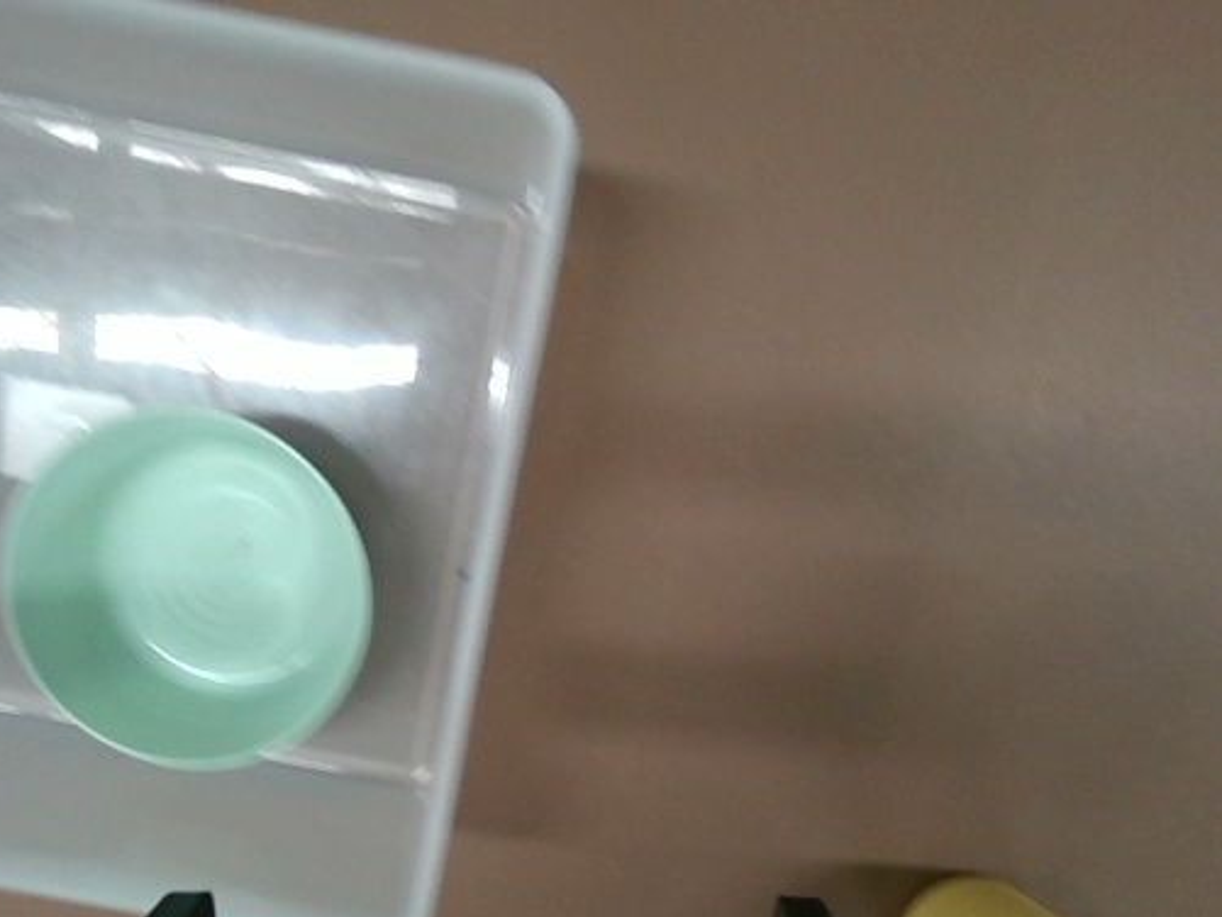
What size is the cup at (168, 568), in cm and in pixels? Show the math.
True size ≈ 12.9 cm
Opposite edges: (56, 456), (320, 720)
Size in pixels = sqrt((320 - 56)^2 + (720 - 456)^2) = 373 px
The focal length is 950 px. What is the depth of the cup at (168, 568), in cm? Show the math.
Distance = focal length * true size / size in pixels = 950 * 12.9 / 373 = 32.9 cm
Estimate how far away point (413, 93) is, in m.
0.242
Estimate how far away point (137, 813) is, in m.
0.318
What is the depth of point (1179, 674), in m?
0.362
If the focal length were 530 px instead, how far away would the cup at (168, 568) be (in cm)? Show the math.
Distance = focal length * true size / size in pixels = 530 * 12.9 / 373 = 18.3 cm
